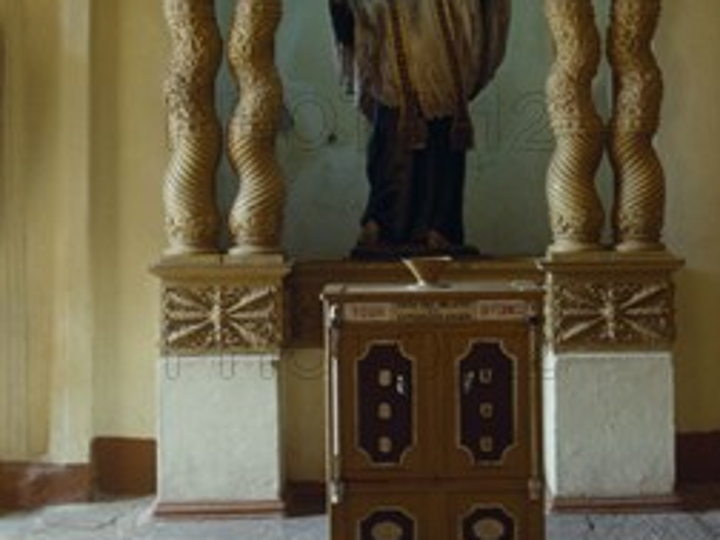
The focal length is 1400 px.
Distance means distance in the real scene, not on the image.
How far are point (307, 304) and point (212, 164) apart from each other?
66 cm

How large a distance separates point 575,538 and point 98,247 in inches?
86.3

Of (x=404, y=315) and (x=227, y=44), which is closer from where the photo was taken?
(x=404, y=315)

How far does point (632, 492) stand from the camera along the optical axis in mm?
5176

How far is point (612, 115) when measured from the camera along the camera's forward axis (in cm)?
534

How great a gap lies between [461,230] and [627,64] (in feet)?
3.37

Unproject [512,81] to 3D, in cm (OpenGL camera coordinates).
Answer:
(69, 85, -626)

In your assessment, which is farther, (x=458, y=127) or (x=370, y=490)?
(x=458, y=127)

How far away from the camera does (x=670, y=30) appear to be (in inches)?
219

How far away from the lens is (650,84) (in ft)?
17.1

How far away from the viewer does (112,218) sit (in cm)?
563

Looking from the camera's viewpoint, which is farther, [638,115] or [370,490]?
[638,115]

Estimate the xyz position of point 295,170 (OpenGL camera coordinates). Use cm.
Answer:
(-28, 45, -625)

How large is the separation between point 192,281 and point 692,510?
202cm

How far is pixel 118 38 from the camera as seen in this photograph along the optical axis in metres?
5.62

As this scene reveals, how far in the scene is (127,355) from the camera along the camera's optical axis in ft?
18.6

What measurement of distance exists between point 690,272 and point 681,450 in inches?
27.8

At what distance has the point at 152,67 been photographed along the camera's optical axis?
18.4 feet

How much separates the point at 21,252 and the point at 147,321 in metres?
0.55

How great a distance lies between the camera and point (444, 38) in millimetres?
5659

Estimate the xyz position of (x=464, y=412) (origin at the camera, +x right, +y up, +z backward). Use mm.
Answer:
(304, -413, -4086)
